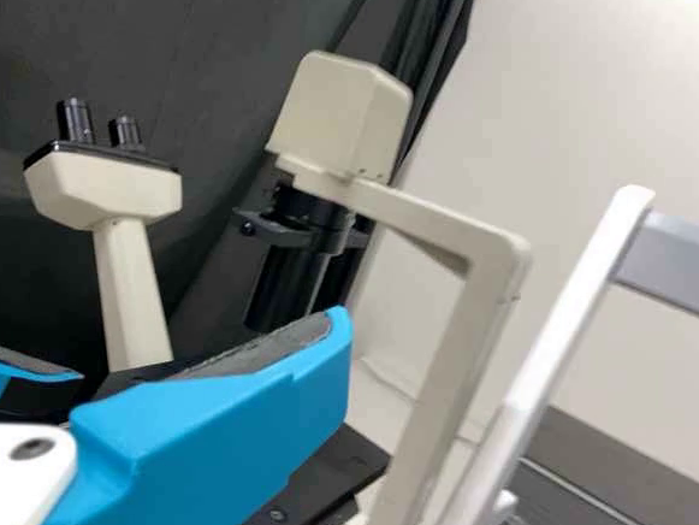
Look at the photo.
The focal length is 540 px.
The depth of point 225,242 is 945 mm.
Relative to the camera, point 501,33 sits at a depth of 1041 mm.
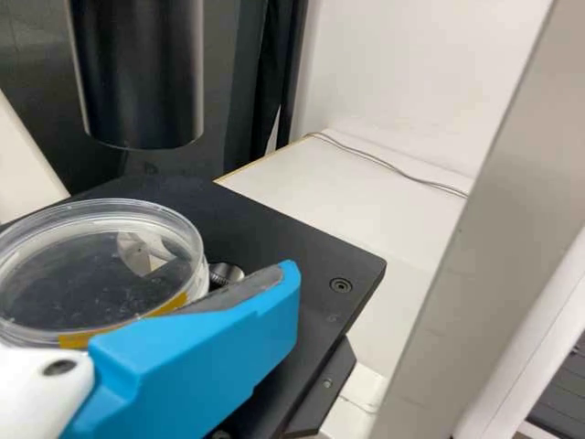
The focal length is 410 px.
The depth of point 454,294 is 110 mm.
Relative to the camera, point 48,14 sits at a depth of 518 mm.
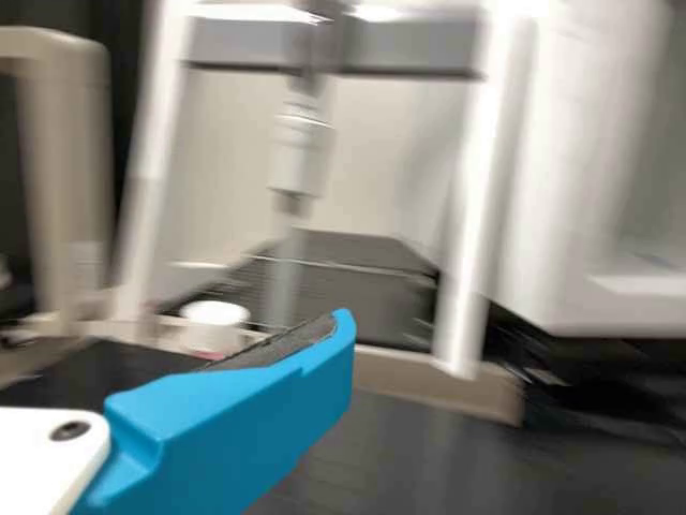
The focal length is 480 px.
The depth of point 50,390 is 309 mm.
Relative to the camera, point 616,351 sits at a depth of 344 mm.
